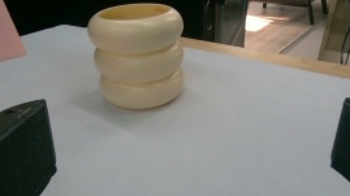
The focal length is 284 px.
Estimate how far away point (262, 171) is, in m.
0.229
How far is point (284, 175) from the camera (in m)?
0.224
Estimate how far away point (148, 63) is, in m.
0.288
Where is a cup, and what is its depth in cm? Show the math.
Position in the image: (137, 56)
Opposite edges: (94, 56), (182, 56)
Apparent size = 182 − 94 = 88 px
Physical size ≈ 9.6 cm
Depth = focal length × physical size / apparent size = 284 × 9.6 / 88 = 31.0 cm
